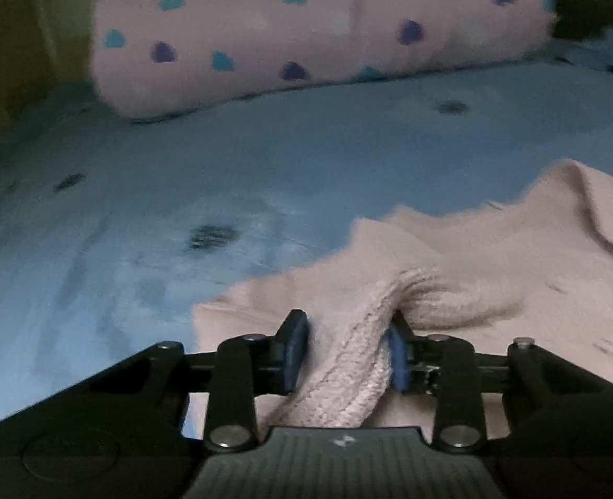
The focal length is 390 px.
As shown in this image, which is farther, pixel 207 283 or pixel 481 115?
pixel 481 115

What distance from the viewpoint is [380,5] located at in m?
0.507

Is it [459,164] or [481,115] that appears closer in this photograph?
[459,164]

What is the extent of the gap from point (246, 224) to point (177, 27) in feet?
1.411

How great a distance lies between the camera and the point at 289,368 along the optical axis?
0.114m

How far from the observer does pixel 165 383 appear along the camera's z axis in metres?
0.083

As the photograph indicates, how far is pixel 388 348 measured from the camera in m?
0.130

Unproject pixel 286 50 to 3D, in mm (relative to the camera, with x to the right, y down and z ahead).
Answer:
(-37, -309, 556)

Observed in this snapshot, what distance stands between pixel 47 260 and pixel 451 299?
39.8 cm

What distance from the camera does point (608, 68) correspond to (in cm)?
51.1

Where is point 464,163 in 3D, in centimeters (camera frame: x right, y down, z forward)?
(14.6, -7.9, 33.5)

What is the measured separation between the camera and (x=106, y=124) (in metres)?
0.799

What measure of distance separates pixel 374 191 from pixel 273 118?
10.77 inches

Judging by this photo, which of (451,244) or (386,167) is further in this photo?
(386,167)

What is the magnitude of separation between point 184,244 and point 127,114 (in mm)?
502

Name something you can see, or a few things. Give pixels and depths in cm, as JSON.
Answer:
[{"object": "heart-print bolster", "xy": [315, 5], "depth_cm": 51.6}, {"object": "blue bed sheet", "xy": [137, 193], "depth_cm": 43.9}]

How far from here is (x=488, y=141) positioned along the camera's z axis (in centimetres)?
36.8

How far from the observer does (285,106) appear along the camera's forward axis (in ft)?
1.865
